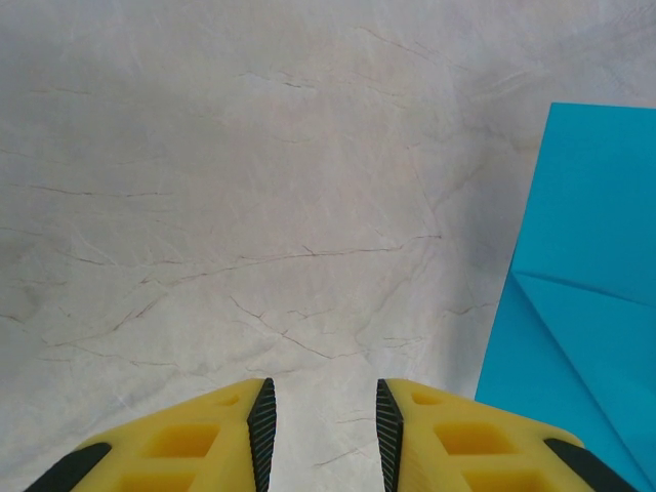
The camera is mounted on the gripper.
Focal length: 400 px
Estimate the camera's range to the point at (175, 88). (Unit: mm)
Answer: 156 millimetres
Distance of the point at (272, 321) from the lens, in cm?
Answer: 17.7 centimetres
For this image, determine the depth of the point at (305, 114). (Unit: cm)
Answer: 19.3 centimetres
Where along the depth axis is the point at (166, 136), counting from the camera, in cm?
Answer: 15.3 centimetres
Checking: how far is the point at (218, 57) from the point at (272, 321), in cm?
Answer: 11.4 centimetres
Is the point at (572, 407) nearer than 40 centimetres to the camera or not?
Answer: Yes
